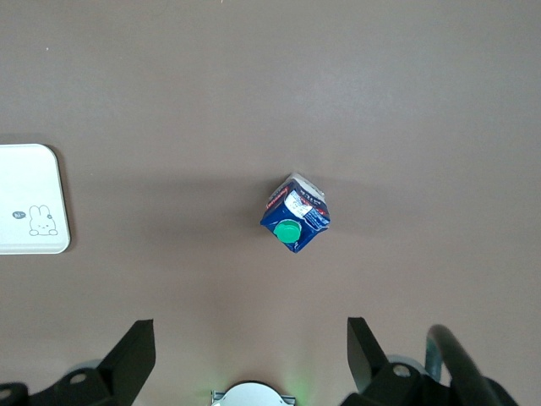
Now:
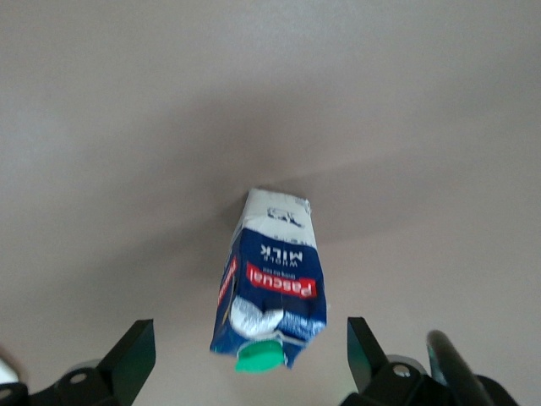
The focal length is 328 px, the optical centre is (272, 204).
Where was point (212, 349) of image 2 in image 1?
[261, 222]
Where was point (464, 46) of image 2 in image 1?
[441, 140]
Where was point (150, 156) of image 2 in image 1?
[244, 127]
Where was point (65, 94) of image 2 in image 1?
[216, 74]
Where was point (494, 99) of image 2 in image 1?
[450, 176]
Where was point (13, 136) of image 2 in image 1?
[172, 83]
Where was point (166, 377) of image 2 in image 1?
[169, 287]
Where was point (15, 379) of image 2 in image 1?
[67, 242]
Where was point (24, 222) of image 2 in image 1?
[144, 135]
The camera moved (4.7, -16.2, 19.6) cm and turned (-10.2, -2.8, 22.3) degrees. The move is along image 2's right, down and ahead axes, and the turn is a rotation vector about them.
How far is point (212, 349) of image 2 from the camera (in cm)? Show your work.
In image 1: (261, 222)
Lens distortion: small
Corrected for the turn = (261, 222) rotated by (10.2, 2.8, -22.3) degrees = (273, 165)
Shift in y = 165 - 349 = -184 px
Pixels from centre = 165 - 204 = -39 px
Depth = (focal length * move down - pixels from centre * move ahead) / shift = (328 * (-16.2) - (-39) * 19.6) / (-184) = (-5313.6 - (-764.4)) / (-184) = -4549.2 / (-184) = 24.7 cm
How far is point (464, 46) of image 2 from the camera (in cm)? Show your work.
In image 1: (441, 140)
Lens distortion: small
Corrected for the turn = (441, 140) rotated by (10.2, 2.8, -22.3) degrees = (422, 5)
Shift in x = 422 - 464 = -42 px
Pixels from centre = 422 - 272 = 150 px
Depth = (focal length * move right - pixels from centre * move ahead) / shift = (328 * 4.7 - 150 * 19.6) / (-42) = (1541.6 - 2940) / (-42) = -1398.4 / (-42) = 33.3 cm
